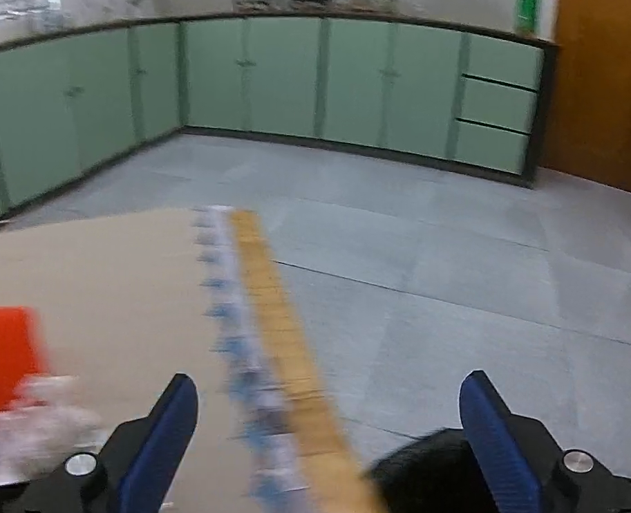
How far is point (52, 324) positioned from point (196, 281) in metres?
0.128

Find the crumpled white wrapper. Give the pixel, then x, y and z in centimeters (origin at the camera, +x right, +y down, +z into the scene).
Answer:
(41, 428), at (-14.1, 8.7, 17.1)

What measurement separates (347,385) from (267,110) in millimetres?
1816

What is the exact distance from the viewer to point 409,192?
1.850 meters

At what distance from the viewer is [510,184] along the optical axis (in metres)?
2.027

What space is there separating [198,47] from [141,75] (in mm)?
412

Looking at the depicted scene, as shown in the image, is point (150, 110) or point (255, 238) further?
point (150, 110)

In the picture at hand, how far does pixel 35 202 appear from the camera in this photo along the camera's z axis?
1.640 metres

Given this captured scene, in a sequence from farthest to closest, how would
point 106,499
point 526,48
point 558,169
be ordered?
point 558,169, point 526,48, point 106,499

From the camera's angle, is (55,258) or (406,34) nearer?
(55,258)

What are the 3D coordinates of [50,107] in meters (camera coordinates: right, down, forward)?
(-1.193, -0.672, 1.552)

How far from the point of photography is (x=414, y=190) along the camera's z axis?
1885 mm

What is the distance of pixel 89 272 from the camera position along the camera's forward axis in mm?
350

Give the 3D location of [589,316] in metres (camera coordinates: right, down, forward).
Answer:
(0.851, 0.183, 1.113)

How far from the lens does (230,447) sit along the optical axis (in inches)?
8.45

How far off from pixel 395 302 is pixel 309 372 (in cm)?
90.6

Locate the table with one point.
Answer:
[66,277]

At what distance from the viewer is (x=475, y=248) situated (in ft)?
4.755

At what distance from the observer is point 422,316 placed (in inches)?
43.87
